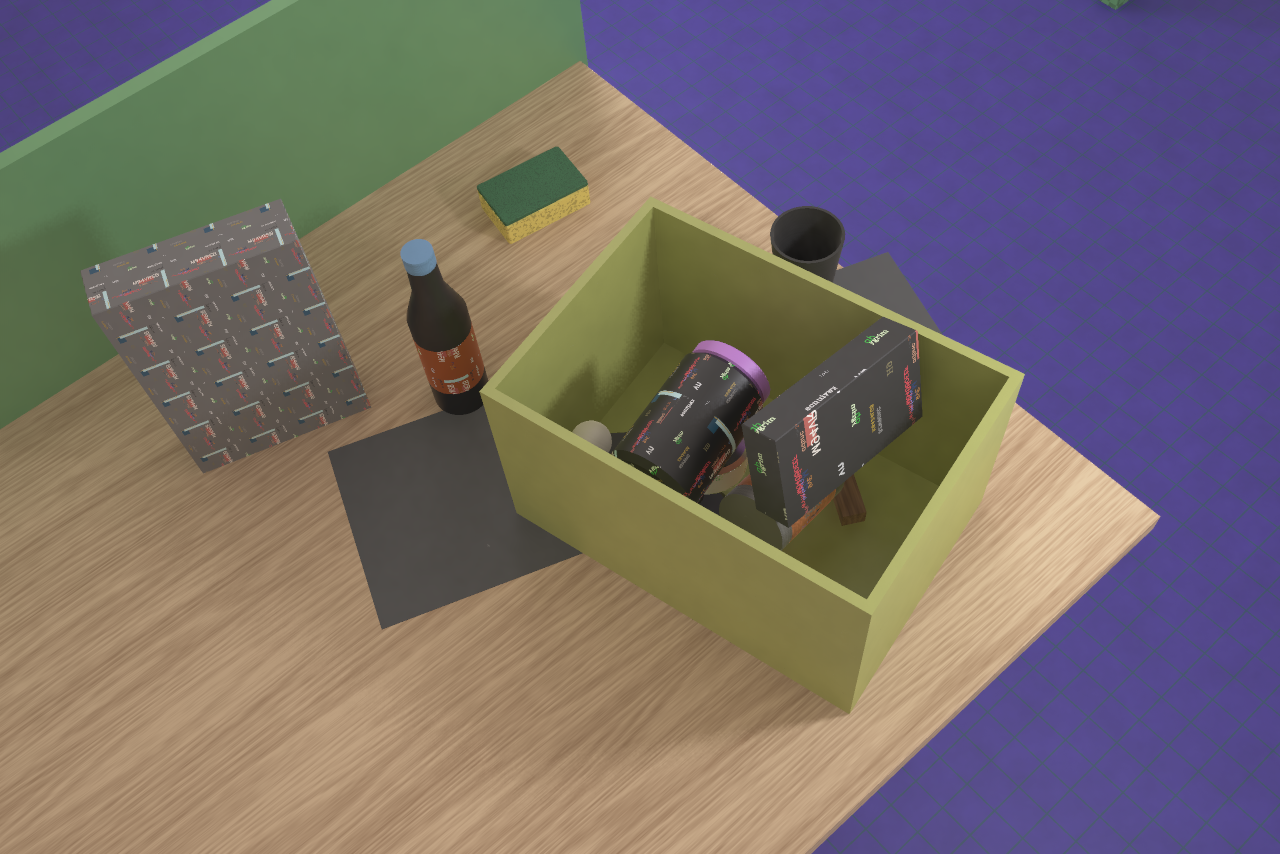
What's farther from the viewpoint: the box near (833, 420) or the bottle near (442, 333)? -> bottle
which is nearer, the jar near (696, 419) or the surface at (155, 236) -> jar near (696, 419)
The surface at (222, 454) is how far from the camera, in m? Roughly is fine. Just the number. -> 1.3
